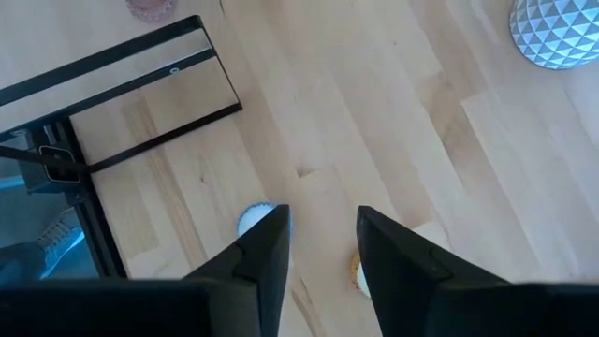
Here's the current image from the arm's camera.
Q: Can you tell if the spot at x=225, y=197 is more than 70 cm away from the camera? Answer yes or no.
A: No.
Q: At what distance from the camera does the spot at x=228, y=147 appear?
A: It's about 38.2 cm away.
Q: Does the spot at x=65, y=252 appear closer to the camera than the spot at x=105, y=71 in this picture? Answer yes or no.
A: No.
